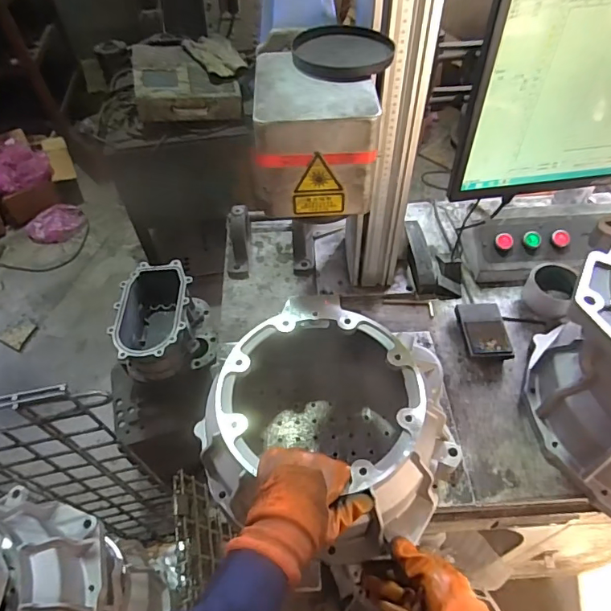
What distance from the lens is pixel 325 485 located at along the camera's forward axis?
0.447 meters

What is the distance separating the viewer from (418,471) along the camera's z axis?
52.6 cm

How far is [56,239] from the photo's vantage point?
80.43 inches

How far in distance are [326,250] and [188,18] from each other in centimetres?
201.0

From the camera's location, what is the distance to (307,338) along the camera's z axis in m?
0.770

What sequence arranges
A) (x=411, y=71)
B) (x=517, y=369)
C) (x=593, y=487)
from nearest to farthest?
(x=411, y=71)
(x=593, y=487)
(x=517, y=369)

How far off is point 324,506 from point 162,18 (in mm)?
2575

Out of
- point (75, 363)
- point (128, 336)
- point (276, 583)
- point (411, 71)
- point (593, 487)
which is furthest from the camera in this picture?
point (75, 363)

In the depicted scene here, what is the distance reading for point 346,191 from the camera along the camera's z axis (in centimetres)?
39.9

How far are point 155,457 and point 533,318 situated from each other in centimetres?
92.0

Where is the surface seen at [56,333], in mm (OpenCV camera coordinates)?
(-930, 104, 1736)

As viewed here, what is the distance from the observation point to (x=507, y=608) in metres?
1.203

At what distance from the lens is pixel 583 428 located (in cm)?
58.5

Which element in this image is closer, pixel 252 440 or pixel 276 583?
pixel 276 583

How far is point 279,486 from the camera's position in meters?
0.453

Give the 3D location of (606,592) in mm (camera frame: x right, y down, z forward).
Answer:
(842, 804, 1299)

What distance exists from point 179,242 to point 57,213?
648mm

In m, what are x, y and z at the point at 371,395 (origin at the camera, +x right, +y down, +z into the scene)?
(0.098, 0.134, 0.694)

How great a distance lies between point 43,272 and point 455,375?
1.809m

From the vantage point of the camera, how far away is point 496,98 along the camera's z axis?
0.539 m

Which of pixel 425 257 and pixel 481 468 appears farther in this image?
pixel 425 257

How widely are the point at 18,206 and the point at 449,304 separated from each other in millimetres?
2009

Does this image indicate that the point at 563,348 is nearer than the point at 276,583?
No
